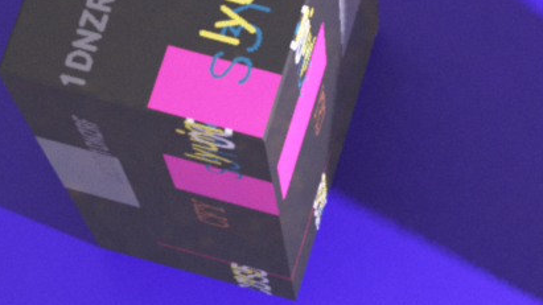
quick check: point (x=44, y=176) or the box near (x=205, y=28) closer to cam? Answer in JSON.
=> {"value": "box near (x=205, y=28)"}
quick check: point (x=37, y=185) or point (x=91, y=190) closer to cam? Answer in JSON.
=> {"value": "point (x=91, y=190)"}
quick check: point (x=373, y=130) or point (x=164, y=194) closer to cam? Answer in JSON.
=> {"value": "point (x=164, y=194)"}
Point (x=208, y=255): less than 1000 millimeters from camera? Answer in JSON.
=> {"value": true}
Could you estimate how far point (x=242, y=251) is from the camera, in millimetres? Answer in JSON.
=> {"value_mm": 515}
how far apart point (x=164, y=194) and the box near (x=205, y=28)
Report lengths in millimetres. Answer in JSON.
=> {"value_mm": 77}
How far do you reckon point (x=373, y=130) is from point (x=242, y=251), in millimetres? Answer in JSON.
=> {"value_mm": 81}
